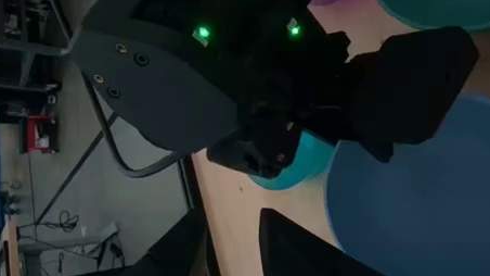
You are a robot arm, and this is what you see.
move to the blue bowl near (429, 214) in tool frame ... right by 0.171 m, down by 0.080 m, forward by 0.156 m
